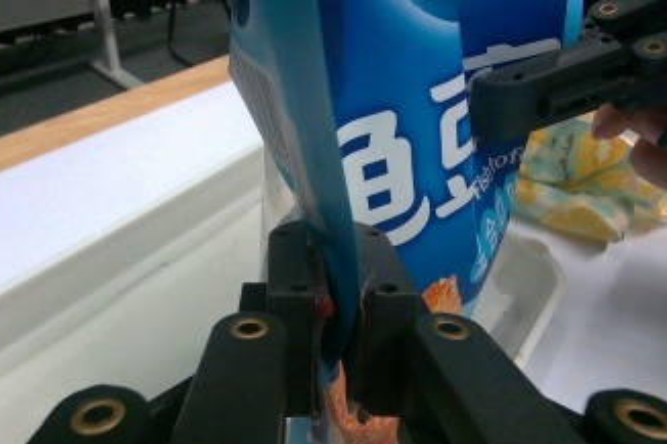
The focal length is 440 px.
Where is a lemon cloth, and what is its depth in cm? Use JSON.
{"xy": [584, 195], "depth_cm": 31.6}
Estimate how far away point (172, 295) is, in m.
0.26
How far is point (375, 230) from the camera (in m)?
0.10
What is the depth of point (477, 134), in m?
0.14
